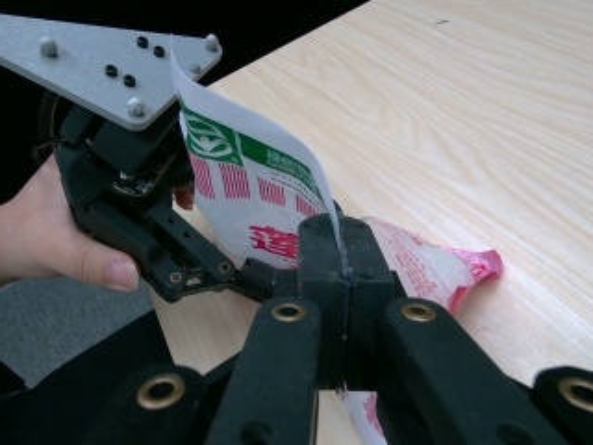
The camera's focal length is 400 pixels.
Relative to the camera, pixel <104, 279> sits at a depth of 19 cm.
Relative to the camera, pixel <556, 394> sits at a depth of 5 cm.
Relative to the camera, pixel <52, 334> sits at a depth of 105 cm.
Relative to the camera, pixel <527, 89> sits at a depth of 33 cm.
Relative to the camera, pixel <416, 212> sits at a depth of 28 cm.
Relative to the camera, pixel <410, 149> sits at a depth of 32 cm.
